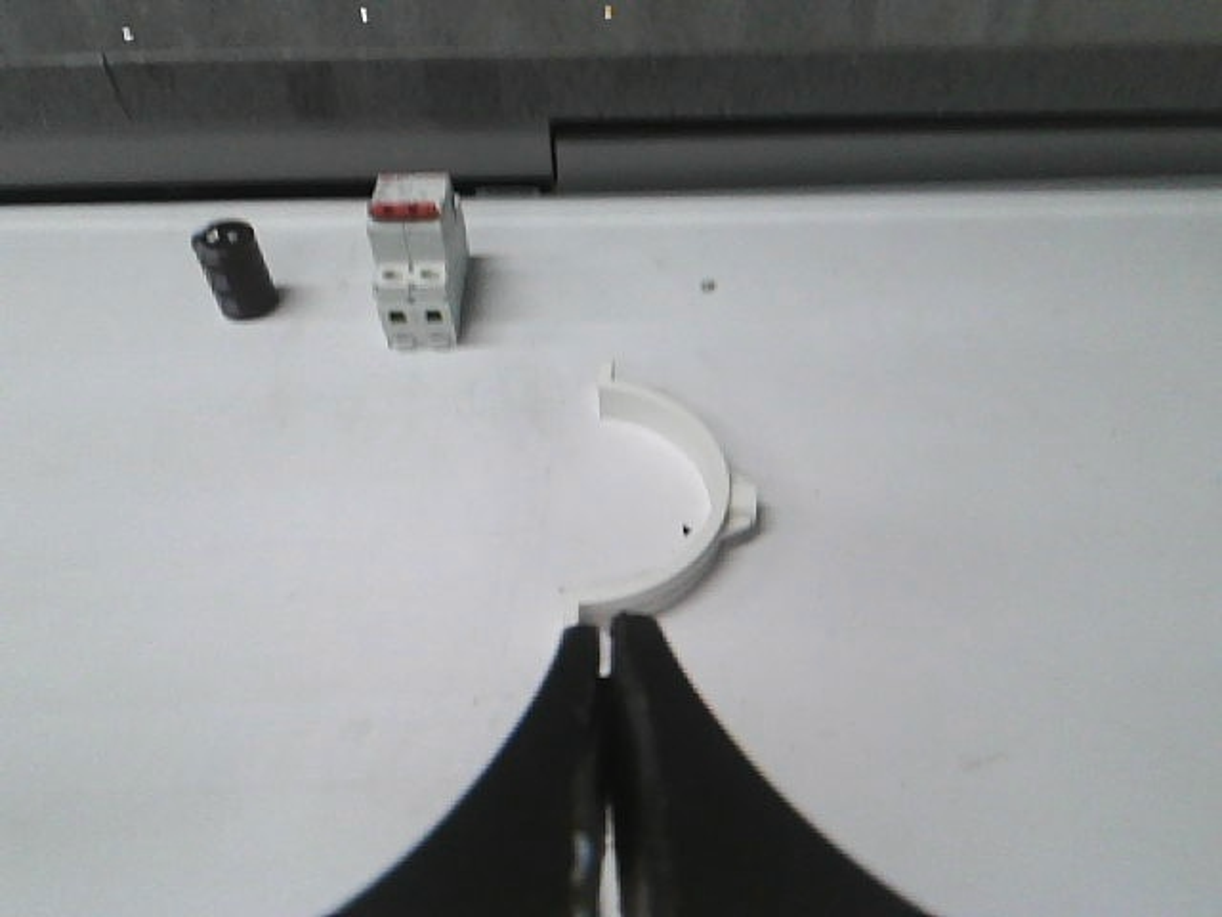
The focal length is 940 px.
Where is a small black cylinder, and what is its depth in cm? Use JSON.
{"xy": [226, 247], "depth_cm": 46.2}
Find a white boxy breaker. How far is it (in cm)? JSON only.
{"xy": [417, 234], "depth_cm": 44.1}
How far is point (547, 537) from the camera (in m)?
0.395
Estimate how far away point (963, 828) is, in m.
0.312
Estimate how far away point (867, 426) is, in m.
0.435
